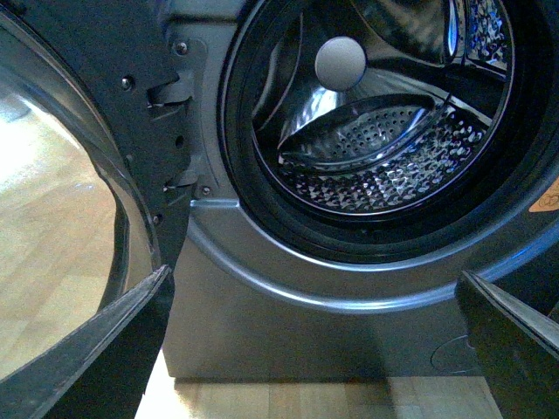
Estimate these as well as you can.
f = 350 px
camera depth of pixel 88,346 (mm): 68
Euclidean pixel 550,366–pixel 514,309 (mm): 15
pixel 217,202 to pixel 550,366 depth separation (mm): 332
